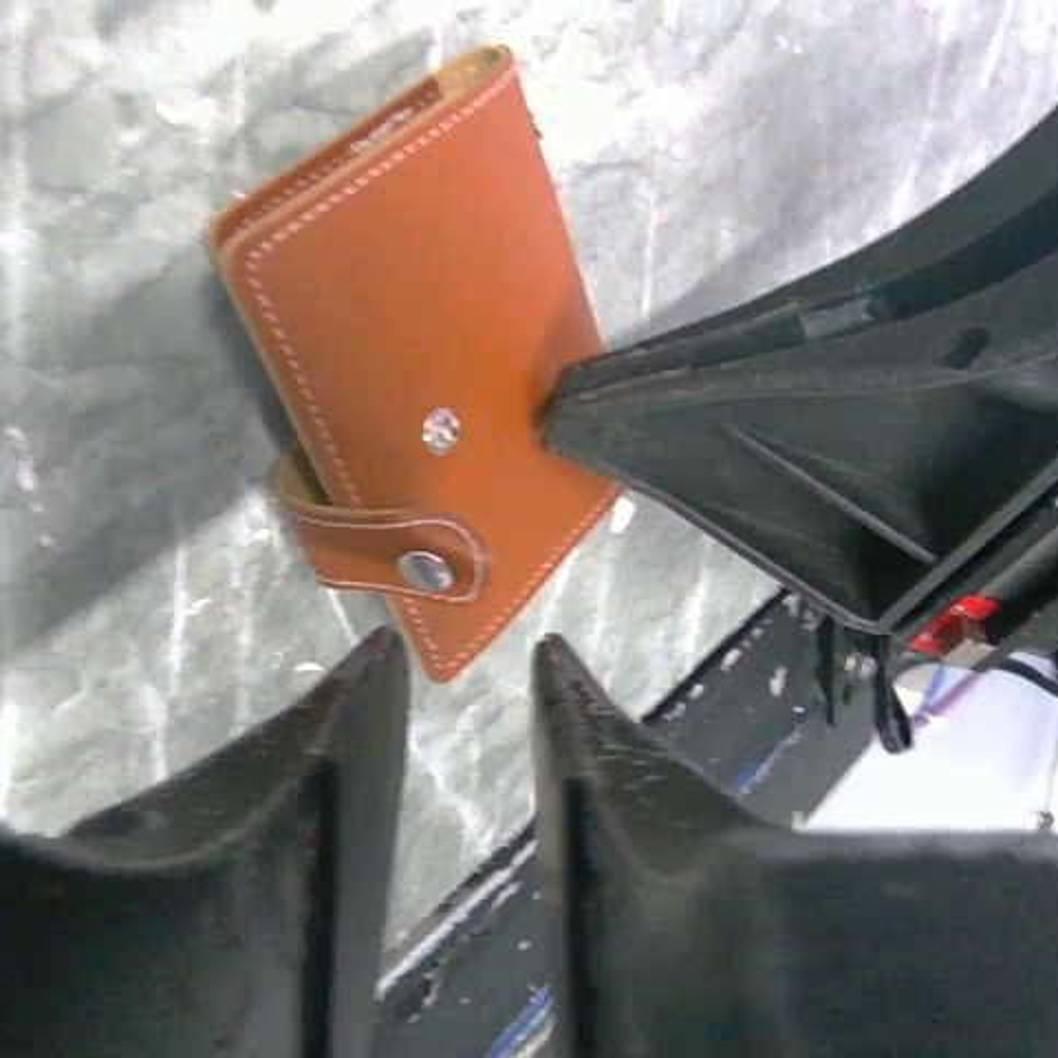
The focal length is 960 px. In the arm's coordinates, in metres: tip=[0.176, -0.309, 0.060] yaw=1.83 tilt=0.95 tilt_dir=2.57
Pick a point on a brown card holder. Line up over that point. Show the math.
Brown card holder: pixel (395, 254)
Going straight down, the gripper lands at: (304, 576)
Error right in the image ≈ 0.015 m
Error up in the image ≈ 0.058 m
Image right, in the arm's axes = (cos(yaw), sin(yaw)) = (cos(1.83), sin(1.83)) = (-0.256, 0.967)
Image up, in the arm's axes = (-sin(yaw), cos(yaw)) = (-0.967, -0.256)
Move = error right × image right + error up × image up = 0.015 × (-0.256, 0.967) + 0.058 × (-0.967, -0.256) = (-0.060, 0.000) m
Target = tip + move = (0.176, -0.309) + (-0.060, 0.000) = (0.116, -0.309) m
Distance to move = √((-0.060)² + 0.000²) = 0.060 m
Lined up already (within 0.02 m)? 0.060 ≥ 0.02, so no
